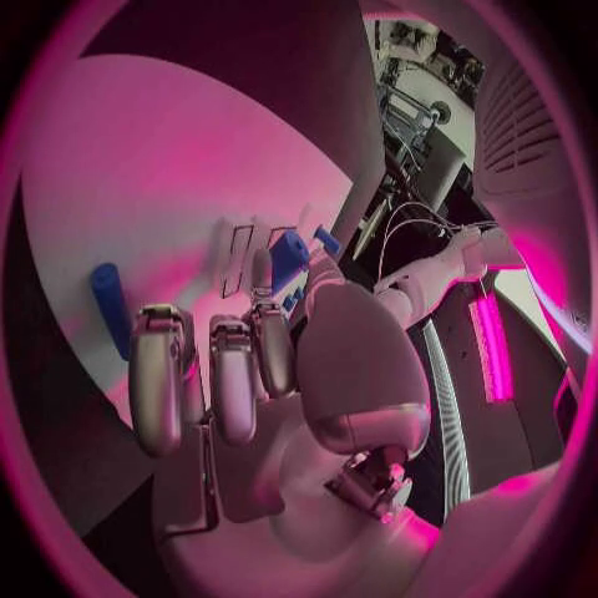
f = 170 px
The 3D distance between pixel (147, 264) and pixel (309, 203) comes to 182 mm.
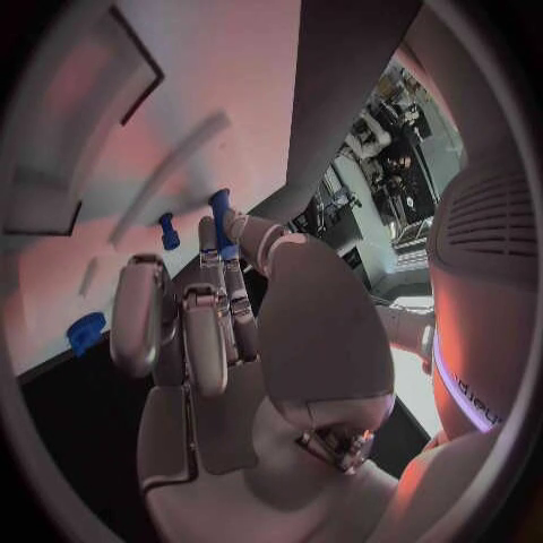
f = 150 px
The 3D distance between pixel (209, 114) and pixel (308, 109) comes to 91 mm.
